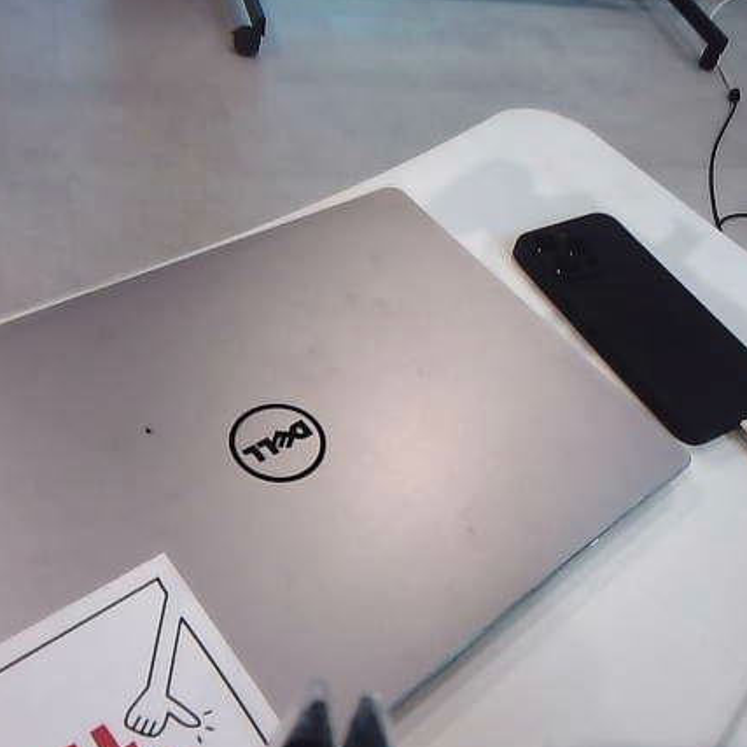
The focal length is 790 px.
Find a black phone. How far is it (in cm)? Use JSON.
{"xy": [684, 364], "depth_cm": 43.6}
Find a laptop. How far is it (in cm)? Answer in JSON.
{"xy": [319, 410], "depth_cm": 35.0}
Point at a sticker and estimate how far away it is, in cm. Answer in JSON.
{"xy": [116, 716], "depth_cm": 25.8}
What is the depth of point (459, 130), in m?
1.796
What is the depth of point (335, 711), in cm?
27.4
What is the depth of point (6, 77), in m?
1.572
